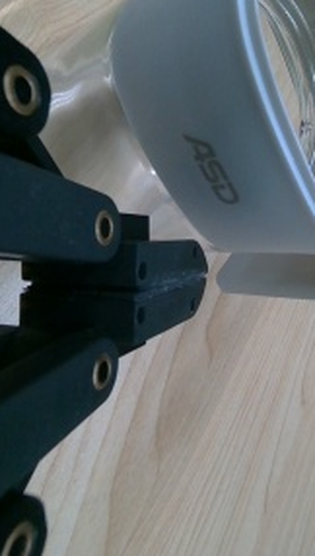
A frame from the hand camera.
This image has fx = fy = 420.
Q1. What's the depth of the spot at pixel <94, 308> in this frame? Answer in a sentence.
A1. It's about 0.081 m away.

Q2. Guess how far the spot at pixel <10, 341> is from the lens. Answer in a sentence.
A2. I'd say 0.076 m.

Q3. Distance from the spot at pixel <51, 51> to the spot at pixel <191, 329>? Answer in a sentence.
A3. I'd say 0.135 m.

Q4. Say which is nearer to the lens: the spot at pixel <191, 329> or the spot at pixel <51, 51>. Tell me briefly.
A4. Going with the spot at pixel <51, 51>.

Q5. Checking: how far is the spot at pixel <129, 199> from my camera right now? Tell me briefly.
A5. 0.181 m, roughly.

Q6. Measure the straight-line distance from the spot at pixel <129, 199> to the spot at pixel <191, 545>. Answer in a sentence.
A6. That's roughly 0.174 m.

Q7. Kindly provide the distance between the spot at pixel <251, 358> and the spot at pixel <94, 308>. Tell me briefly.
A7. approx 0.177 m

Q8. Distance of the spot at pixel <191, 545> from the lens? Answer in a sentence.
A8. It's 0.222 m away.

